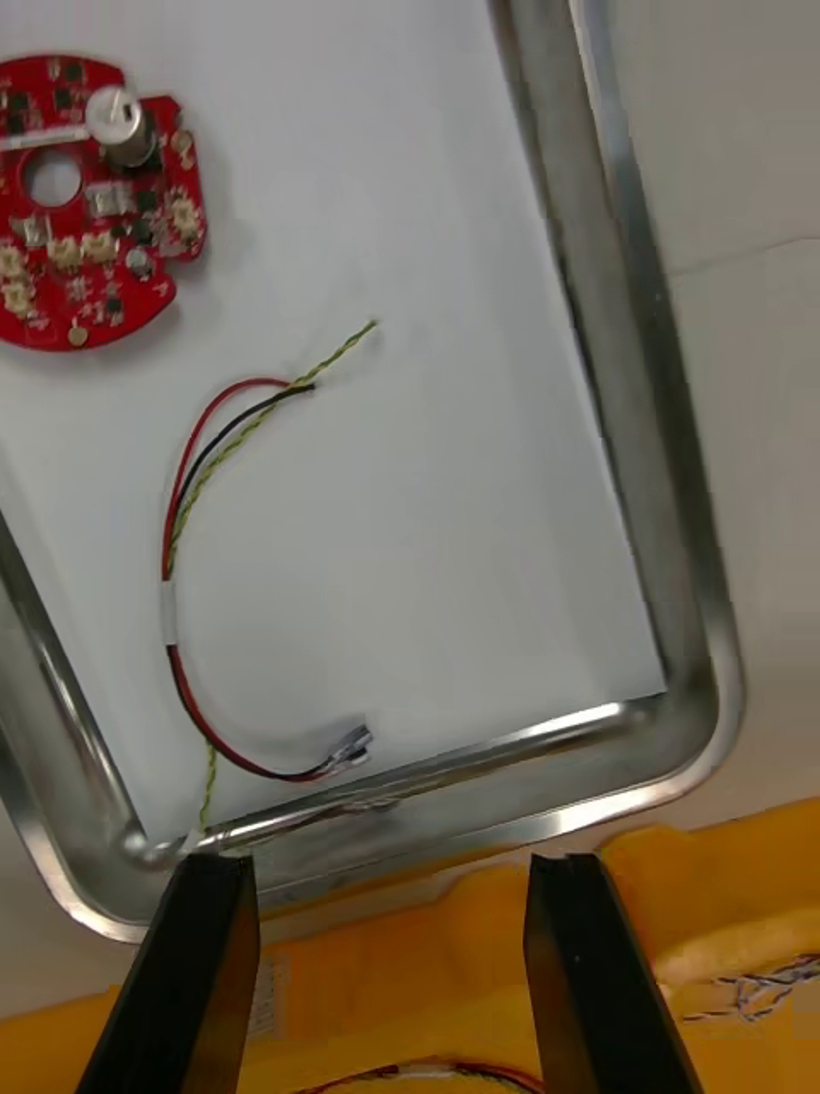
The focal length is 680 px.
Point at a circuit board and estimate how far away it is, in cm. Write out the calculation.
Pixel: (103, 264)
Edges: (103, 64), (103, 344)
Apparent size = 344 - 64 = 280 px
Physical size ~ 8.6 cm
Depth = focal length * physical size / apparent size = 680 * 8.6 / 280 = 20.9 cm
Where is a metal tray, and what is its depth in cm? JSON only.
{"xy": [86, 838], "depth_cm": 24.8}
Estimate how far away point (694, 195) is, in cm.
22.6
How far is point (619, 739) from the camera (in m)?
0.257
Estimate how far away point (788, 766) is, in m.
0.274
